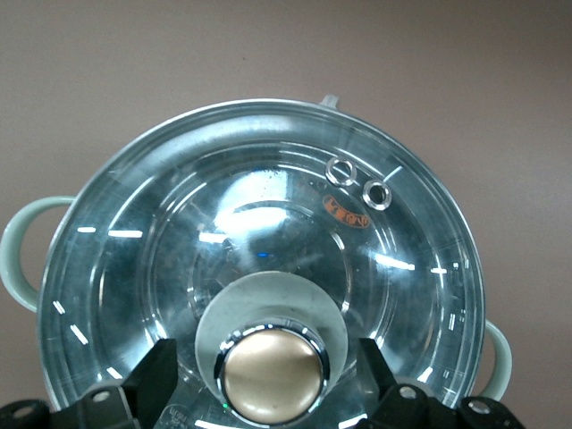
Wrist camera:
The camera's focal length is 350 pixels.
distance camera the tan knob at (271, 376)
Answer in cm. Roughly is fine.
The tan knob at (271, 376) has a depth from the camera of 14 cm.
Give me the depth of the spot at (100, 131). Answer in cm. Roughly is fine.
The depth of the spot at (100, 131) is 31 cm.
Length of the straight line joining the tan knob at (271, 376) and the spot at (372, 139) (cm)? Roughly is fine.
The actual distance between the tan knob at (271, 376) and the spot at (372, 139) is close to 13 cm.
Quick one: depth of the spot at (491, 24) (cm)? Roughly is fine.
From the viewpoint of this photo, the spot at (491, 24) is 33 cm away.
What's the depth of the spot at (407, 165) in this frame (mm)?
Measured from the camera, the spot at (407, 165) is 187 mm away.
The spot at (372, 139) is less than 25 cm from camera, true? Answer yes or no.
Yes
